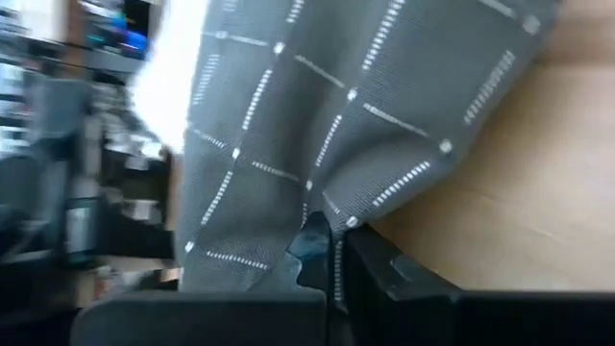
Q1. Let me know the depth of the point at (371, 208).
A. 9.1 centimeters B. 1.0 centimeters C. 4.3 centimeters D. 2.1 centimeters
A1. A.

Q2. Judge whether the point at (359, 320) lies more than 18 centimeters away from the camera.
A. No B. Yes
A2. A.

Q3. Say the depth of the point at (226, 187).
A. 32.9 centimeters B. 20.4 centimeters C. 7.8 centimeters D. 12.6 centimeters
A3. D.

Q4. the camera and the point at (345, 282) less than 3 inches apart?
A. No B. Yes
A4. A.

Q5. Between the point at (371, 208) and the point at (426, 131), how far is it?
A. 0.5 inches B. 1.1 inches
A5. B.

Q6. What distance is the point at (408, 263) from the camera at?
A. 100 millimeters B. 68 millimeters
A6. B.

